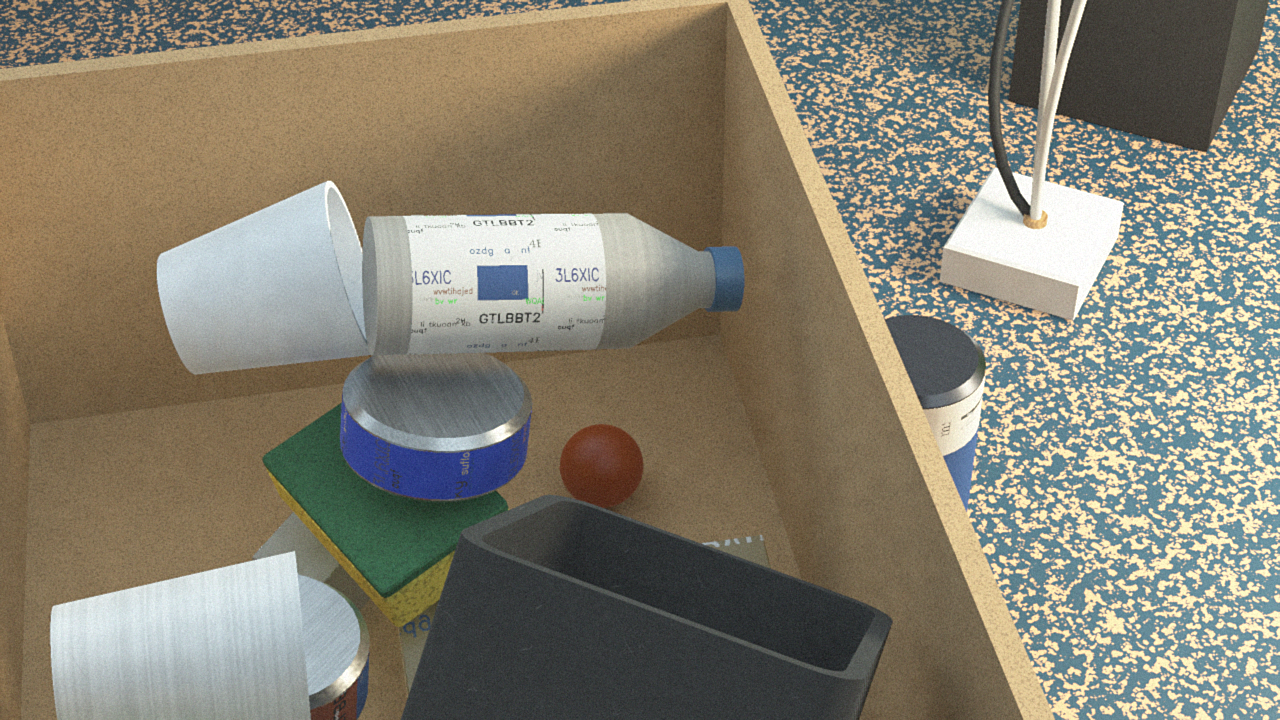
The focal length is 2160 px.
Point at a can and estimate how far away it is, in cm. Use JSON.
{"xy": [435, 425], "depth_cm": 94.3}
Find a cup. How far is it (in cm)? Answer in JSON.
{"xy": [186, 648], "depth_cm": 80.6}
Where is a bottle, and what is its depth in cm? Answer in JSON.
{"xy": [533, 282], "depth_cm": 94.2}
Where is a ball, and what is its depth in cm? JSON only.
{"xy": [601, 465], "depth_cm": 108.1}
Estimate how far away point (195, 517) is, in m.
1.107
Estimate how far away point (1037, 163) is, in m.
1.196
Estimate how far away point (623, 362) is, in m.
1.195
